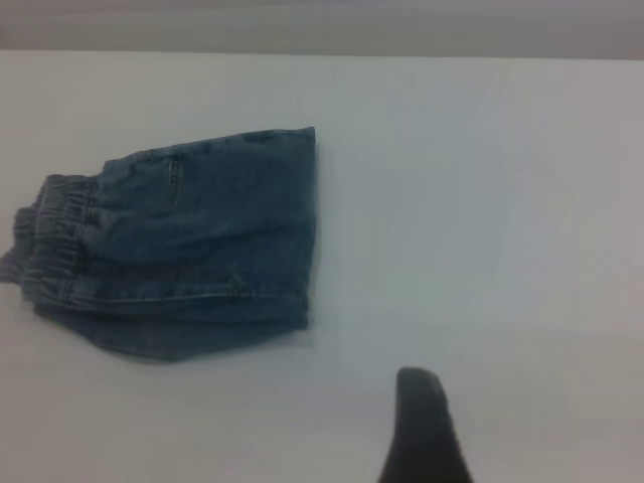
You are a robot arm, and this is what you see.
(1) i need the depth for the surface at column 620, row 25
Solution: 67.5 cm
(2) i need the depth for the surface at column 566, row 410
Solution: 43.0 cm
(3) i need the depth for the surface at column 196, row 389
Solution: 47.9 cm
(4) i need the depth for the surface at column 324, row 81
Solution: 68.9 cm
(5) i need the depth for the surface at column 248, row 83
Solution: 70.4 cm
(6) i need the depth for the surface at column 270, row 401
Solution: 46.4 cm
